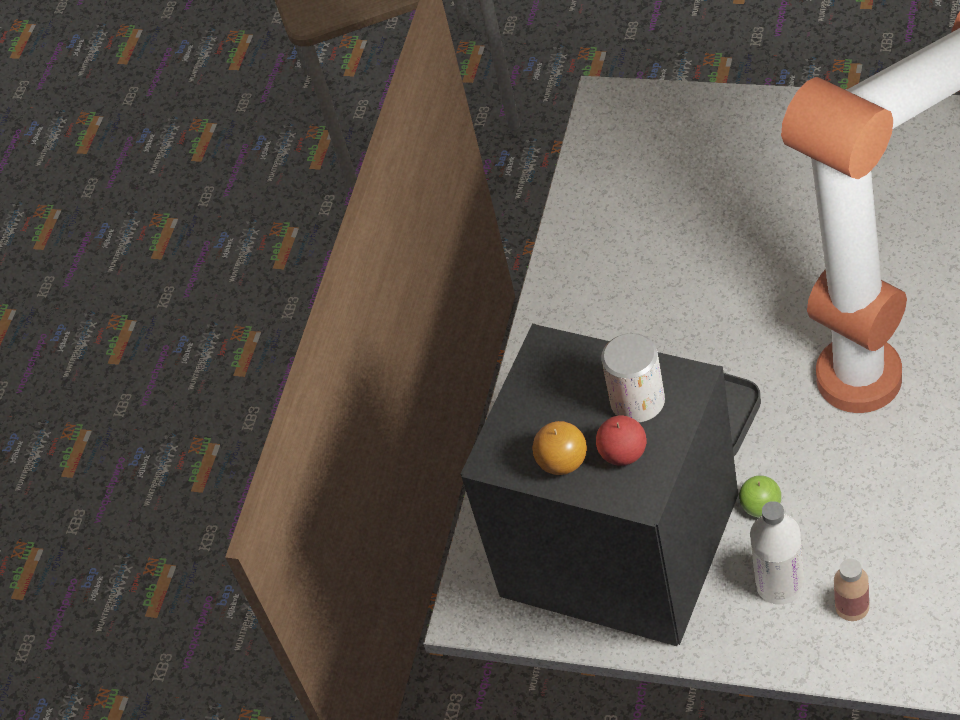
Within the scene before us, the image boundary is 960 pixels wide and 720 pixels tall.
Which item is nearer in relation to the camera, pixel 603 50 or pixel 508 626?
pixel 508 626

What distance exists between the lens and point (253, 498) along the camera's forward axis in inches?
114.47

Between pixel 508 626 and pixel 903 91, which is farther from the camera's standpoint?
pixel 508 626

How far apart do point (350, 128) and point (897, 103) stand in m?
2.090

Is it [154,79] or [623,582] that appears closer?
[623,582]

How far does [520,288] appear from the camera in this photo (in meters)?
4.198

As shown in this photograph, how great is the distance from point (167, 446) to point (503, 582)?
1.356 metres

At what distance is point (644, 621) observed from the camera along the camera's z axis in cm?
285.8

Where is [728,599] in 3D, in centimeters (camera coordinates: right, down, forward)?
(35.7, 34.4, 291.3)

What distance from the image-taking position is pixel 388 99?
10.968ft

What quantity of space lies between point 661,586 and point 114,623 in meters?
1.480

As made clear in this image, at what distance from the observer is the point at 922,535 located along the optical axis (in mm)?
2922

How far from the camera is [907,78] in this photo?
105.56 inches

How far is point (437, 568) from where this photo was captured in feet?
12.515

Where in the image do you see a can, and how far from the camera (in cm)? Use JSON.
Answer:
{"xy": [633, 377], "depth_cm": 264.3}

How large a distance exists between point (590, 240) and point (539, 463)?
2.524ft

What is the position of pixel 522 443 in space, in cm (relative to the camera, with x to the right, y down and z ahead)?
(5.8, 11.3, 274.0)

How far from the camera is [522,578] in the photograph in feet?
9.517
